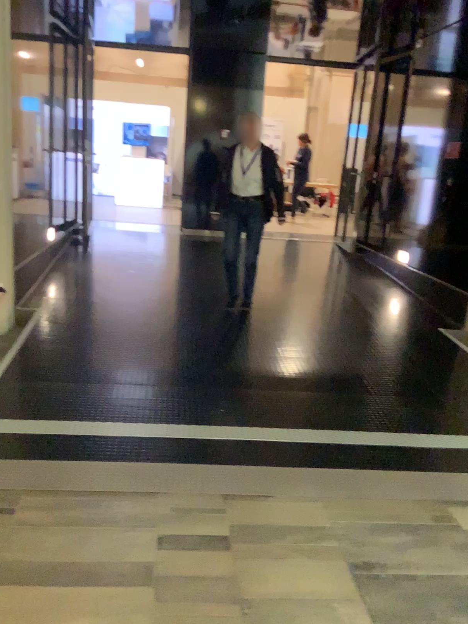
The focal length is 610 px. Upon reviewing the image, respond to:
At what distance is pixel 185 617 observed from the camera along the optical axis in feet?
6.72

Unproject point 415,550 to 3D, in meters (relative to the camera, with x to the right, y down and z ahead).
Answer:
(0.76, 1.00, 2.54)

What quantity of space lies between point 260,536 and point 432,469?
3.82 feet

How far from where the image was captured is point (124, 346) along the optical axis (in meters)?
4.59

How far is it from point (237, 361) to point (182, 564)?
230 cm

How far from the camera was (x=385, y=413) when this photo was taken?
3.80 metres

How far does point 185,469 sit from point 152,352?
1589 mm

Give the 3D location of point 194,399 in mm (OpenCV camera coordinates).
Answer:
(-252, 549, 3817)

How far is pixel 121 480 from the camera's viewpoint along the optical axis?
9.51 feet

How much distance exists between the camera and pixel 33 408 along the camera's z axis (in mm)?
3503

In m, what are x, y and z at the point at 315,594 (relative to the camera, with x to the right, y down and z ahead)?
(0.30, 1.04, 2.22)

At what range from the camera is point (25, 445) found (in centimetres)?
312

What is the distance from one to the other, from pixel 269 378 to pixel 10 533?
7.17ft

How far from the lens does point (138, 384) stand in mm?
3958

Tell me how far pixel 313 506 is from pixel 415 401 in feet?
4.85

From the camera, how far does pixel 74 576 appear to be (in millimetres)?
2209

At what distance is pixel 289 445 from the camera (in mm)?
3337
